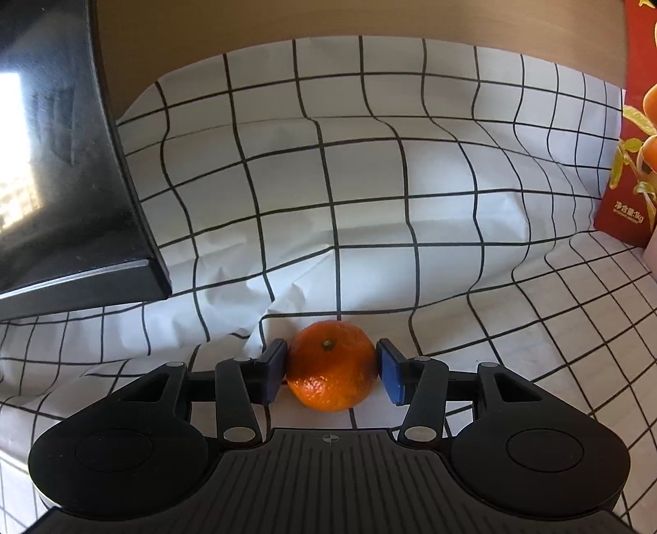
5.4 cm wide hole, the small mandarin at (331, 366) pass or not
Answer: yes
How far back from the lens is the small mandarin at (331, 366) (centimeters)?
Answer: 12.2 cm
